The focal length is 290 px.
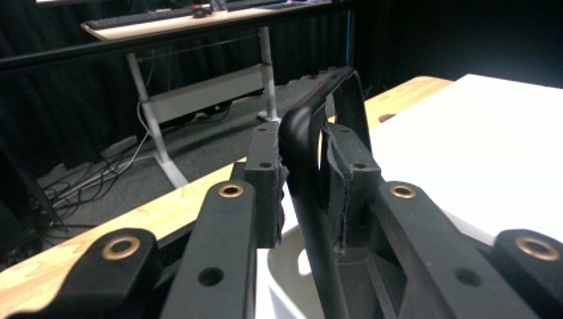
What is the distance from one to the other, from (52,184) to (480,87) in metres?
1.937

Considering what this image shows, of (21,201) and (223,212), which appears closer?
(223,212)

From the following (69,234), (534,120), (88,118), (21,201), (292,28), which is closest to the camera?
(534,120)

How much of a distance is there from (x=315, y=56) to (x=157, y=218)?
2.455 m

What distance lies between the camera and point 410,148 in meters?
0.379

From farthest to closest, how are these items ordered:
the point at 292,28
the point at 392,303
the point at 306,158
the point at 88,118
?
the point at 292,28 → the point at 88,118 → the point at 306,158 → the point at 392,303

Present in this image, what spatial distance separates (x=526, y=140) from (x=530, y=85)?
22.1cm

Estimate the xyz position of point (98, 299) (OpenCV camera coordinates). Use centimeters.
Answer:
(-3.1, 2.4, 4.8)

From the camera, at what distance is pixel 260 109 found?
215.9 cm

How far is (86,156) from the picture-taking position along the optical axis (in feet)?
5.581

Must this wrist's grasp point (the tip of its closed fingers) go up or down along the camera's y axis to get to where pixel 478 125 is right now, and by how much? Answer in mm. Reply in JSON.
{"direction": "up", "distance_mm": 52}

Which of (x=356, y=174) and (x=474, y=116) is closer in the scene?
(x=356, y=174)

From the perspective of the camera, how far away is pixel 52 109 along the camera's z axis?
151.2cm

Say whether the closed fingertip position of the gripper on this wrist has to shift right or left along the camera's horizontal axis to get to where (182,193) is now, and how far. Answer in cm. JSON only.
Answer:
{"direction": "left", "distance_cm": 13.4}

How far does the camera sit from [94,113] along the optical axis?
5.479ft

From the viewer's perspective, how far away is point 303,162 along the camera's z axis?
0.102 meters

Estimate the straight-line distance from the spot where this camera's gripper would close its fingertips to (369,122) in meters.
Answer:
0.398

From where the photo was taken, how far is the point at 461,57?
1203 millimetres

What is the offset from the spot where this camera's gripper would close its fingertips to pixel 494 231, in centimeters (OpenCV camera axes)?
(17.9, 6.2, 14.1)

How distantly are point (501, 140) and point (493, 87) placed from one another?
8.27 inches

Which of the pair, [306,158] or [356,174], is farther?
[306,158]

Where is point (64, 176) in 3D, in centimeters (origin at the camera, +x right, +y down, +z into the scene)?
(-122.9, 9.2, 161.9)

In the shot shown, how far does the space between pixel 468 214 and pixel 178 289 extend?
30.0 centimetres

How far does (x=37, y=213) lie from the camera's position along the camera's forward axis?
4.280 feet

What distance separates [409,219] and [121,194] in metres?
1.625

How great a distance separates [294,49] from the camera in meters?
2.375

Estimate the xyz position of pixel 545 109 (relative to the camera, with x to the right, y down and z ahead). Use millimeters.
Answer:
(408, -78, 442)
